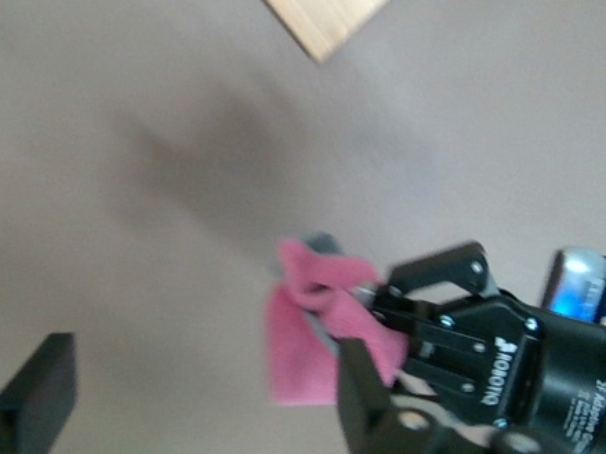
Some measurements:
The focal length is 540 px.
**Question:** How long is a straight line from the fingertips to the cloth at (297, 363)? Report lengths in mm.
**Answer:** 118

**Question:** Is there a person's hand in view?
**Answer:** No, there is no human hand in view.

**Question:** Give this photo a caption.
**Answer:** Robotic gripper holding a pink cloth

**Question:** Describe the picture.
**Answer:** A black Robotiq gripper holds a pink cloth above a plain grey surface, with the corner of a light wooden object at the top and a dark shape at the lower left.

